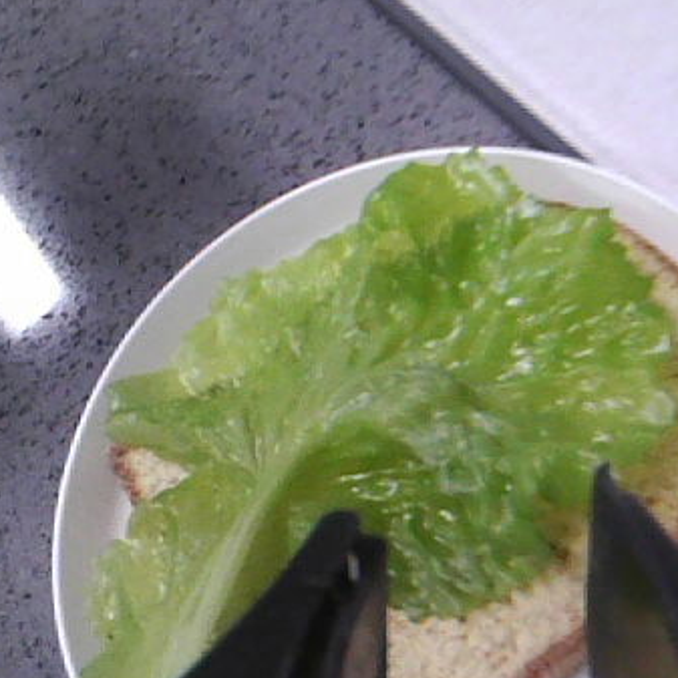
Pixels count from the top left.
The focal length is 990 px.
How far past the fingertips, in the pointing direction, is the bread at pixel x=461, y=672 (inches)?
Estimated 3 in.
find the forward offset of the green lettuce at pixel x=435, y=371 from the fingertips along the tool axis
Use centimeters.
The green lettuce at pixel x=435, y=371: 10 cm.
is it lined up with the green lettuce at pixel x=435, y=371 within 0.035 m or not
yes
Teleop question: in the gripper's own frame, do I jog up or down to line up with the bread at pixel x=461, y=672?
It's down in the gripper's frame.
